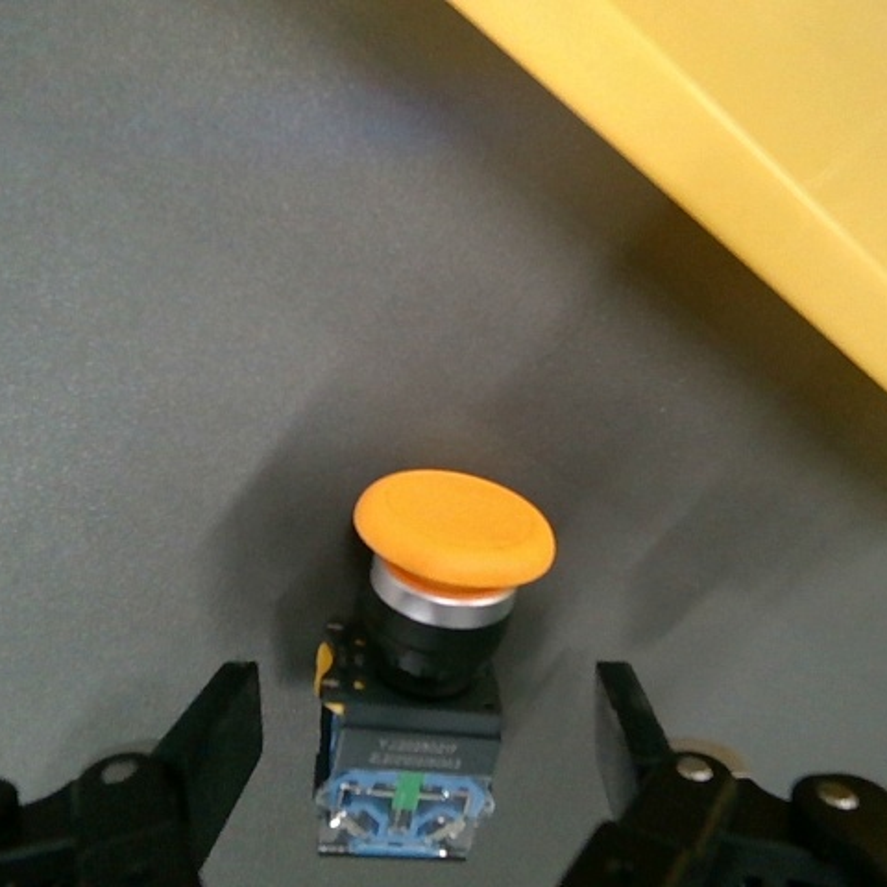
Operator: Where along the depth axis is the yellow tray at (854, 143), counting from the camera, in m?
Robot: About 0.145 m
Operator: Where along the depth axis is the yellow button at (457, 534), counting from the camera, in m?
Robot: About 0.134 m
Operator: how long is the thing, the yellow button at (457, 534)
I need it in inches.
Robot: About 1.6 in
